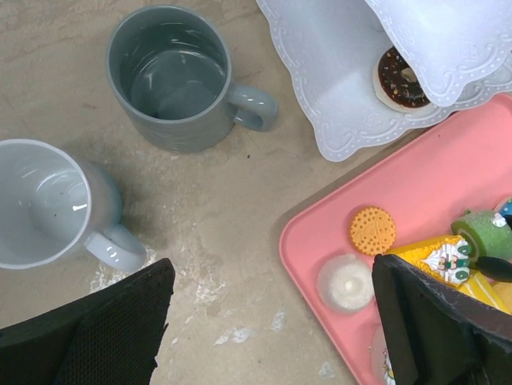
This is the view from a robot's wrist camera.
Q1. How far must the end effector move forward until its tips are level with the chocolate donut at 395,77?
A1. around 0.243 m

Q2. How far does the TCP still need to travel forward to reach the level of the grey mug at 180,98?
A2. around 0.222 m

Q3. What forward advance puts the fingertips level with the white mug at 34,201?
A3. around 0.131 m

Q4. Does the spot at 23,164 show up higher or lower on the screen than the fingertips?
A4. higher

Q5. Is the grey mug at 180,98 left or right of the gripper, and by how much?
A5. left 0.103 m

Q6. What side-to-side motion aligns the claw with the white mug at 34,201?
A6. left 0.220 m

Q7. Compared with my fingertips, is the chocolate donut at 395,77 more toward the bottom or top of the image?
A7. top

